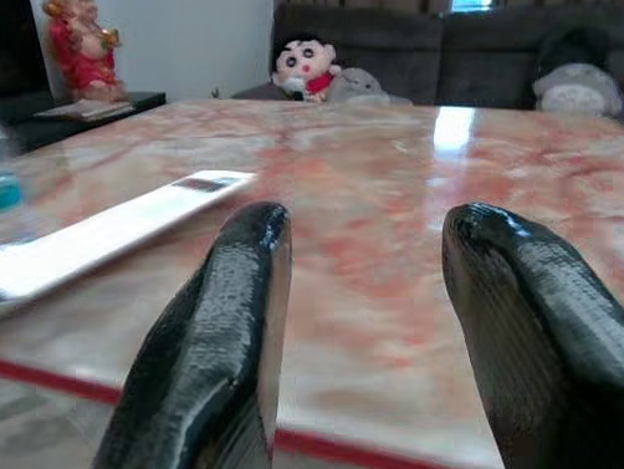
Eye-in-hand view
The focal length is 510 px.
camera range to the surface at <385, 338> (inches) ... 12.5
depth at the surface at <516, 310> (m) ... 0.067
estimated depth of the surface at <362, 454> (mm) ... 242
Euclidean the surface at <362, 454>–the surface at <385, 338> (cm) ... 8.7
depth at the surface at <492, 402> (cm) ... 7.9
